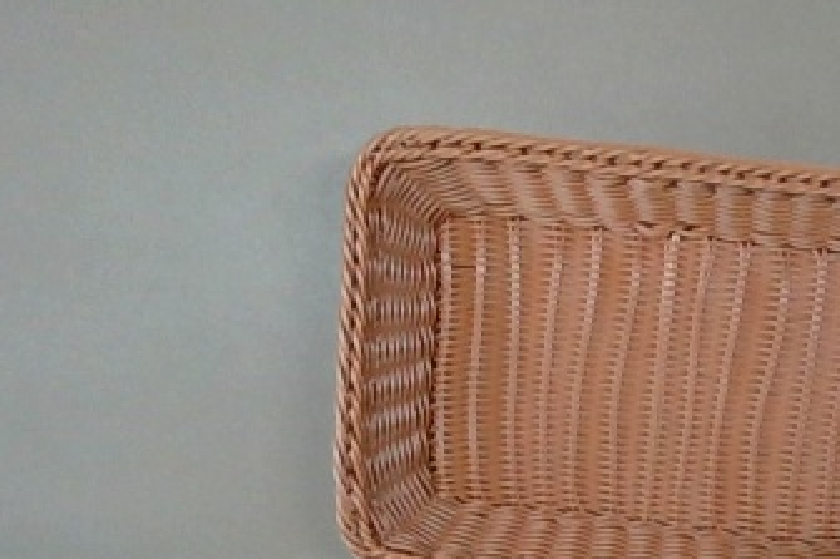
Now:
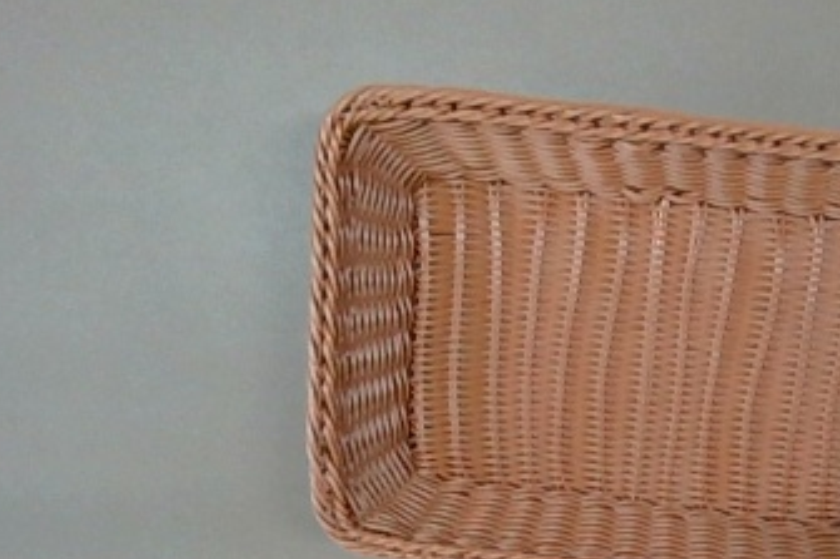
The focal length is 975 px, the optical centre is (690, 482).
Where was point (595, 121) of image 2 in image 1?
[611, 160]
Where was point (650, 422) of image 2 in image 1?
[661, 446]
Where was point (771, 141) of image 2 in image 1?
[776, 178]
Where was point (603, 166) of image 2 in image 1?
[617, 202]
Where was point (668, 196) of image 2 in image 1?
[679, 231]
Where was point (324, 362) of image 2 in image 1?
[351, 387]
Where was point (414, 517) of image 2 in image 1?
[435, 537]
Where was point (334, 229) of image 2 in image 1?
[363, 261]
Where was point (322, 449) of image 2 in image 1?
[347, 471]
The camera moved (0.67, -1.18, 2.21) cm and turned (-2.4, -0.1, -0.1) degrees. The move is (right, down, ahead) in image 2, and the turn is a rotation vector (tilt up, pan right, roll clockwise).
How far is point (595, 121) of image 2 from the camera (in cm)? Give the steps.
Same point in image 1: (611, 160)
Lens distortion: small
Without the rotation = (611, 160) rotated by (2.4, 0.1, 0.1) degrees = (612, 114)
Disparity in x = 612 − 595 = 17 px
Pixels from centre = 612 − 690 = -78 px
Depth = (focal length × move right − pixels from centre × move ahead) / disparity = (975 × 0.67 − (-78) × 2.21) / 17 = (653.25 − (-172.38)) / 17 = 825.63 / 17 = 48.6 cm
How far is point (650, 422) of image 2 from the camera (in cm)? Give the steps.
Same point in image 1: (661, 446)
Lens distortion: small
Without the rotation = (661, 446) rotated by (2.4, 0.1, 0.1) degrees = (663, 405)
Disparity in y = 405 − 422 = -17 px
Pixels from centre = 405 − 482 = -77 px
Depth = (focal length × move down − pixels from centre × move ahead) / disparity = (975 × (-1.18) − (-77) × 2.21) / (-17) = (-1150.5 − (-170.17)) / (-17) = -980.33 / (-17) = 57.7 cm
